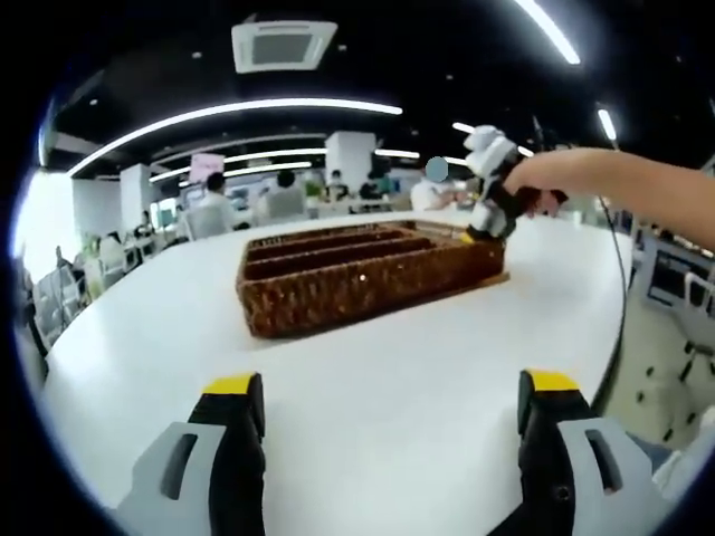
Input: Which one is deeper in the image, the spot at pixel (543, 296) or the spot at pixel (368, 150)?
Output: the spot at pixel (368, 150)
Input: Verify: the spot at pixel (239, 321) has smaller depth from the camera than the spot at pixel (524, 276).
Output: yes
Input: What's the range from the camera to the spot at pixel (327, 407)? Give it in mm.
Output: 118 millimeters
Input: Compare the depth of the spot at pixel (378, 217) and the spot at pixel (407, 255); which is closer to the camera?
Output: the spot at pixel (407, 255)
Input: For the log: distance between the spot at pixel (378, 217) and the spot at pixel (524, 276)? Give it in mm.
Output: 882 millimeters
Input: Length of the straight line joining the spot at pixel (327, 407) and the spot at pixel (407, 255)? Give it in mm.
Output: 154 millimeters
